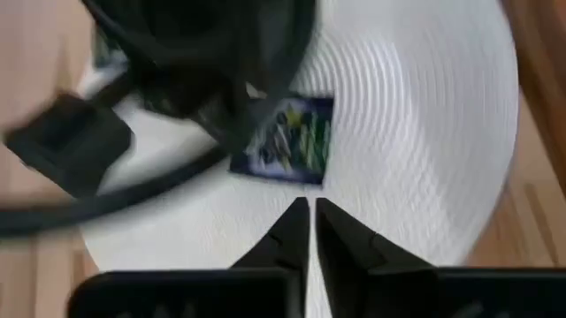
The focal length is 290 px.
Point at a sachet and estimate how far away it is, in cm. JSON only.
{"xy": [287, 140], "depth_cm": 21.0}
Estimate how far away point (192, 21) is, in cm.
12.9
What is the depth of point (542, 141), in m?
0.166
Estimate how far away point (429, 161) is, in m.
0.181
